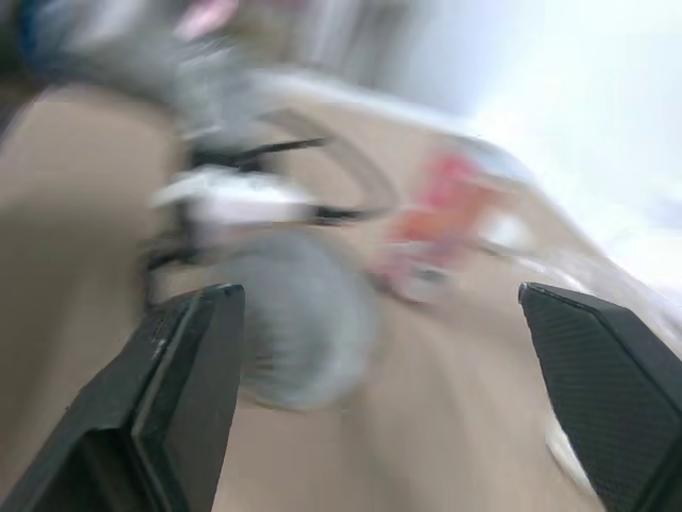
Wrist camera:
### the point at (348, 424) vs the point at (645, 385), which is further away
point at (348, 424)

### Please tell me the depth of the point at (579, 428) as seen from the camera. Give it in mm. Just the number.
79

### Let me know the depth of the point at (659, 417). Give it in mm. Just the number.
60

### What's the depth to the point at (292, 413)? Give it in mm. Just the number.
262

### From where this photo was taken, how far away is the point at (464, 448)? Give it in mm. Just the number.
290

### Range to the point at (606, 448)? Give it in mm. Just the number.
71

